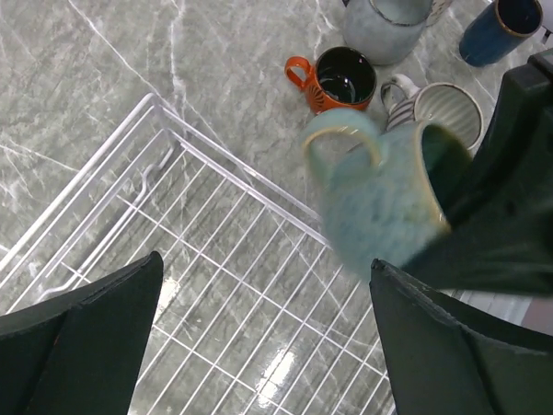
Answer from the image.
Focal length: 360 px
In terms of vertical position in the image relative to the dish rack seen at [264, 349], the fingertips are further up.
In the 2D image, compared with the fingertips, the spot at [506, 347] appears lower.
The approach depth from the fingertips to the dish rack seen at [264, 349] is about 0.070 m.
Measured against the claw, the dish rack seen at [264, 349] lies left.
